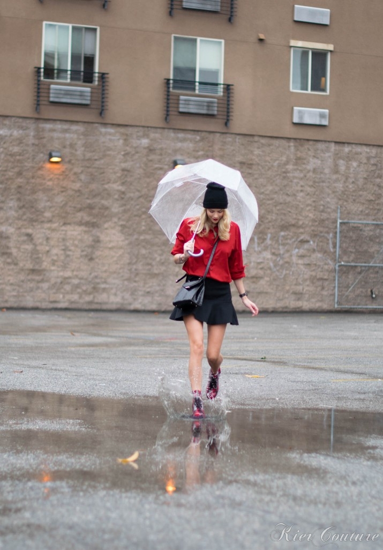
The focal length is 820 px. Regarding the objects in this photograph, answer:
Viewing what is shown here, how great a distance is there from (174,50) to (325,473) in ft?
65.4

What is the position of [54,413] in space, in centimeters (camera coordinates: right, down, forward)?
(-106, 108, 641)

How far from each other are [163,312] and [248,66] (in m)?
7.40

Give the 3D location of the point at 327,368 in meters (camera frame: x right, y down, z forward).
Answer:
(1.67, 1.14, 10.07)

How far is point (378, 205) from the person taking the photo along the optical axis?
2491 centimetres

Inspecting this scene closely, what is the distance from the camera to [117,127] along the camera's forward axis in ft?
73.9

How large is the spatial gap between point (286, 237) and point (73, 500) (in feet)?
66.8

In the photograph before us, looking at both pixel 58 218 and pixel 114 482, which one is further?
pixel 58 218

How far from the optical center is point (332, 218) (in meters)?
24.4

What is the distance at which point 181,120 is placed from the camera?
2300 centimetres

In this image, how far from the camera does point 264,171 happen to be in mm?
23703

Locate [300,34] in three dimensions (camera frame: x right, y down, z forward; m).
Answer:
(3.17, -7.01, 23.98)

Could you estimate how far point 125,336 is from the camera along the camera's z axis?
48.9ft

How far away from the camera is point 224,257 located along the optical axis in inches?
261

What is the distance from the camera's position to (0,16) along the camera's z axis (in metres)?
21.5

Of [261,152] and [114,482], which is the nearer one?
[114,482]

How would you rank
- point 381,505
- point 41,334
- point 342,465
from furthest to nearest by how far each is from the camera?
point 41,334 → point 342,465 → point 381,505

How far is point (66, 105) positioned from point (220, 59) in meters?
4.63

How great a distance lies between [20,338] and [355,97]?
14.6 meters

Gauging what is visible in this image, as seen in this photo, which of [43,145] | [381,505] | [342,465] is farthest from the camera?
[43,145]

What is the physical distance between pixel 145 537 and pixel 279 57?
21.8 m

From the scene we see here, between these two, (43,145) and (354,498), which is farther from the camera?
(43,145)

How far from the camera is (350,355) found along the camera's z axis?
38.7 ft
